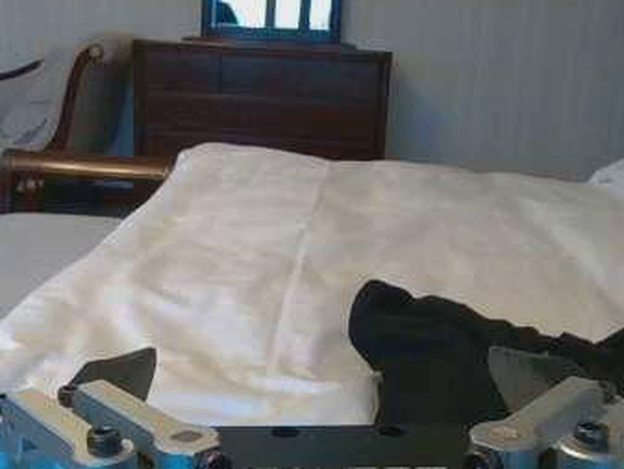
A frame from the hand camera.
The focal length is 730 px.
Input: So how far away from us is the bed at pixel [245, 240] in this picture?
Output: 3.3 feet.
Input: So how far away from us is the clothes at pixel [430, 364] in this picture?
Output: 1.8 feet.
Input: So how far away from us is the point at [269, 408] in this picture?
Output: 1.8 feet.
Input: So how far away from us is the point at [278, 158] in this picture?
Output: 5.5 feet.
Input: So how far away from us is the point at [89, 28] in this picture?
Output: 12.0 feet.
